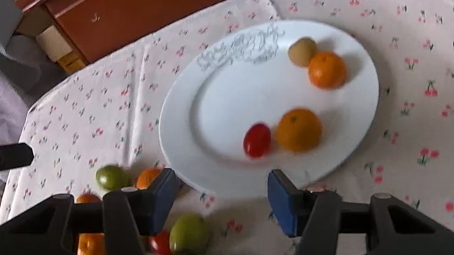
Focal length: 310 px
### From where the camera sits, is the green fruit near (190, 233) closer or farther than the white plate near (245, 81)? Return JSON.
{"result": "closer"}

### Is the glossy red tomato near (257, 139) broader than 10 mm? Return JSON.
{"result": true}

### Relative to the photo, should the white plate near (245, 81) be pushed down or up so it arrives at the green fruit near (190, 233)? Return JSON.
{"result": "down"}

